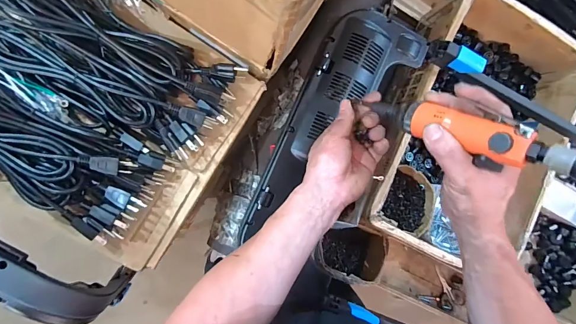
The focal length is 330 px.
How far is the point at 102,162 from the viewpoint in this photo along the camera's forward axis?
43.0 cm

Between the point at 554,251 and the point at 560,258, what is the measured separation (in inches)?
0.78

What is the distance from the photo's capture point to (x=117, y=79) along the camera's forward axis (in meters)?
0.465

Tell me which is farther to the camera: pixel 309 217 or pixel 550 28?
pixel 550 28

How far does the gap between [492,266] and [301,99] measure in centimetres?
34.0

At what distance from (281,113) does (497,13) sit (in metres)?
0.525

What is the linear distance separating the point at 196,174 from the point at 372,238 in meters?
0.483

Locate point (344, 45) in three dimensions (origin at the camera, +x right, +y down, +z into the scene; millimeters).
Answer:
(90, -187, 537)

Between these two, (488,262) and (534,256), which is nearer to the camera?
(488,262)

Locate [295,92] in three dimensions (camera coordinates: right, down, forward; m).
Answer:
(0.013, -0.121, 0.575)

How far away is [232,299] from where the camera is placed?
38.6cm

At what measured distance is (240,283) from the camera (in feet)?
1.289

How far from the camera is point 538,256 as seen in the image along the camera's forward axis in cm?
86.5

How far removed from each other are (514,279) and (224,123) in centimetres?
41.2

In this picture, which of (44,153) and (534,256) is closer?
(44,153)

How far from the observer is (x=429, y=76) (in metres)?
0.630

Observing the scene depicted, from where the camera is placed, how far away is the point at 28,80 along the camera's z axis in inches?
17.59

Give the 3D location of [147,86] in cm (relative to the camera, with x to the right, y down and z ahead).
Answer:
(-19.8, -10.7, 46.7)

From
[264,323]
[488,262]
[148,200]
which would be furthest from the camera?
[148,200]

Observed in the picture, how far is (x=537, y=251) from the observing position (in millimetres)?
865

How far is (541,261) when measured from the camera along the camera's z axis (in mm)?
862

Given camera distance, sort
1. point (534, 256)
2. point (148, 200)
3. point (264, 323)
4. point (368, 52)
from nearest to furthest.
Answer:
point (264, 323) < point (148, 200) < point (368, 52) < point (534, 256)

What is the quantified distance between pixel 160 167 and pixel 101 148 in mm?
81
